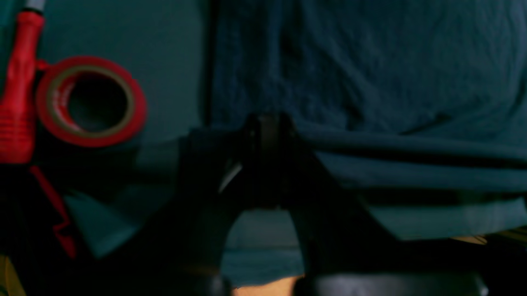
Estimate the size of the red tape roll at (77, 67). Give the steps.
Real size ~ 4.9 cm
Opposite edges: (91, 56), (91, 146)
Size in pixels = 146 - 56 = 90 px
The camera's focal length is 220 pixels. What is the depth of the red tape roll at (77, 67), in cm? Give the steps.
Distance from the camera = focal length * real size / size in pixels = 220 * 4.9 / 90 = 12.0 cm
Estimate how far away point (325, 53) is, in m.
0.165
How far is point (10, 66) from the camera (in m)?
0.109
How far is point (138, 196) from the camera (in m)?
0.141
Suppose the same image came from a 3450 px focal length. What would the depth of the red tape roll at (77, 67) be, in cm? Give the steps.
Distance from the camera = focal length * real size / size in pixels = 3450 * 4.9 / 90 = 187.8 cm
